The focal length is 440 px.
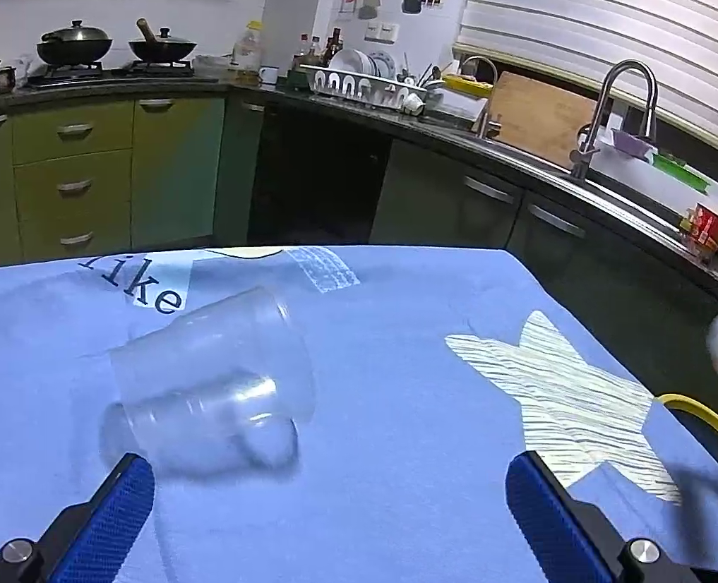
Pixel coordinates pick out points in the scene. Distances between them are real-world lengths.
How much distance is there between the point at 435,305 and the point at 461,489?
0.193 m

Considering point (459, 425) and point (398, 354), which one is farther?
point (398, 354)

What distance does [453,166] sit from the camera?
40.91 inches

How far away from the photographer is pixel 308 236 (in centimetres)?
148.3

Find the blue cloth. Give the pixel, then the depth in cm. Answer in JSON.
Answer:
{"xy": [363, 580], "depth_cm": 15.7}

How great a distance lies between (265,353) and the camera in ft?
0.638

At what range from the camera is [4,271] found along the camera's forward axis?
0.247 metres

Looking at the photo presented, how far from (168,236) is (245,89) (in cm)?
70.7

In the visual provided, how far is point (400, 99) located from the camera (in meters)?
1.534

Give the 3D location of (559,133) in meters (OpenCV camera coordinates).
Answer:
(0.682, -0.549, 1.298)

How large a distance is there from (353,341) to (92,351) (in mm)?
180

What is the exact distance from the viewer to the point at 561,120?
1.297m

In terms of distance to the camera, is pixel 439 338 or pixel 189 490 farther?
pixel 439 338

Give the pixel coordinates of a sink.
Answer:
[517, 154]

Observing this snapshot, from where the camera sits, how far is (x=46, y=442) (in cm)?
17.0

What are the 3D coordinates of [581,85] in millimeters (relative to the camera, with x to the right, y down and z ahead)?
(799, -754, 1284)

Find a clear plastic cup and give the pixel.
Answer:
(208, 382)

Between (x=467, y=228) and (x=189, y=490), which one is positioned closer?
(x=189, y=490)

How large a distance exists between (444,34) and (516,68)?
1.090ft

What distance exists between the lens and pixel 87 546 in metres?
0.063
